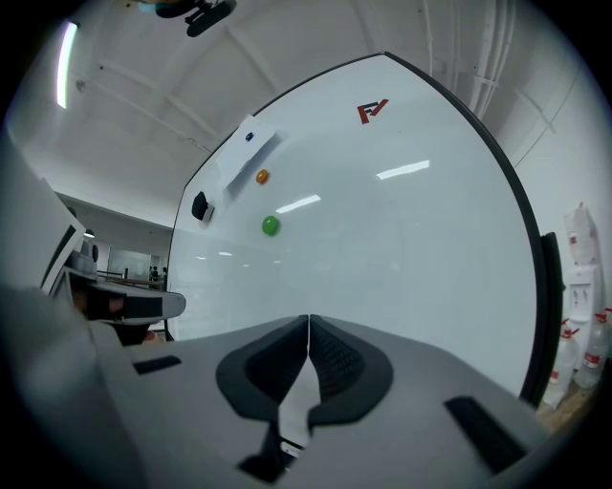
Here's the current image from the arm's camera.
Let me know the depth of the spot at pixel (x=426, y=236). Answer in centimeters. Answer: 12.1 cm
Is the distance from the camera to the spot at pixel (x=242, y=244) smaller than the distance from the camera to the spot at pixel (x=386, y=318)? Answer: no
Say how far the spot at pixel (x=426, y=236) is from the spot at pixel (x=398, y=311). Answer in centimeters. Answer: 8.0 cm
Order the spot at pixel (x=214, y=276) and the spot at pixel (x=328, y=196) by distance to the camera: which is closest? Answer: the spot at pixel (x=328, y=196)
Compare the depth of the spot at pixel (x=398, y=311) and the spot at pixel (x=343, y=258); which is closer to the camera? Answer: the spot at pixel (x=398, y=311)
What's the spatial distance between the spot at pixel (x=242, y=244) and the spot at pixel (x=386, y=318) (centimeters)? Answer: 25.7 cm
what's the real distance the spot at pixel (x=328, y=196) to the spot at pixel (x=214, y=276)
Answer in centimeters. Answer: 30.5 cm
